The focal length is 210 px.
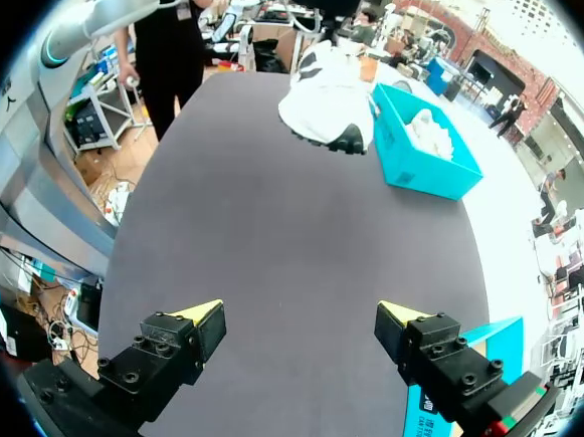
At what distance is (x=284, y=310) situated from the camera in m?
0.34

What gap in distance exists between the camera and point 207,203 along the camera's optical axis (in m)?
0.43

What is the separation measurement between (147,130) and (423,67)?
5.32 metres

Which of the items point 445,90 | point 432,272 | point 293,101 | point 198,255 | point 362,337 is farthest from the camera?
point 445,90

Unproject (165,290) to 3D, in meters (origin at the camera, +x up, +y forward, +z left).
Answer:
(-0.131, 0.326, 0.237)

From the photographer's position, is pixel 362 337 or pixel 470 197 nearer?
pixel 362 337

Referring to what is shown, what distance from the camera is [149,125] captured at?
1.63 meters

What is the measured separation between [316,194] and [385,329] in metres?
0.40

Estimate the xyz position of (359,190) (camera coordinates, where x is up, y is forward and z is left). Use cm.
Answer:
(6.9, 49.4, -16.3)

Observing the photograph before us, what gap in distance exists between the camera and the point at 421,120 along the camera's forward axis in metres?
0.59

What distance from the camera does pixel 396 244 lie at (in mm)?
433

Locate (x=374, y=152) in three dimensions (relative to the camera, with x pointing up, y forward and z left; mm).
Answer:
(201, 577, -243)

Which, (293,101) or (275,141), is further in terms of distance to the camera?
(275,141)

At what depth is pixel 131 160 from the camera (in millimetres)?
1407

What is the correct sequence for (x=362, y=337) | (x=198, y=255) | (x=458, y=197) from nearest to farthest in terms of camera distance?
(x=362, y=337)
(x=198, y=255)
(x=458, y=197)

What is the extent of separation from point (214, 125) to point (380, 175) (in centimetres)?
49.5

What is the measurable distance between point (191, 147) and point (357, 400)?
0.69 meters

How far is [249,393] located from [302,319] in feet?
0.55

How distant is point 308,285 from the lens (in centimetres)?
36.8

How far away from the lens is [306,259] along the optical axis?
1.289 ft

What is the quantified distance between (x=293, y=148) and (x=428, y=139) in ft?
1.45

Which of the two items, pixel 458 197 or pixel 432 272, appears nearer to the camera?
pixel 432 272

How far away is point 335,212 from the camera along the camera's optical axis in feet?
1.49
